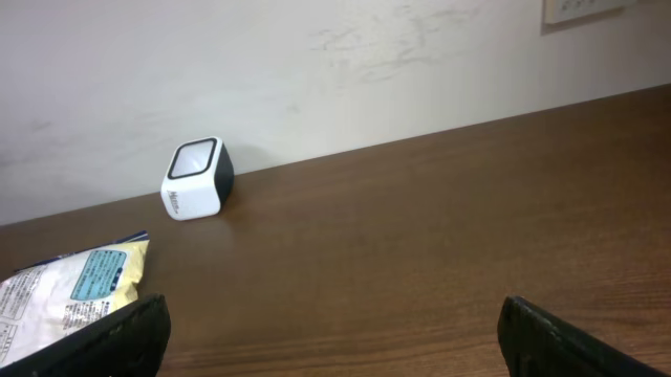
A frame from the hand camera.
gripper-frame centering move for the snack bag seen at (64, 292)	left: 26.1 cm, down: 15.8 cm
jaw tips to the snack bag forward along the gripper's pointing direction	18.1 cm
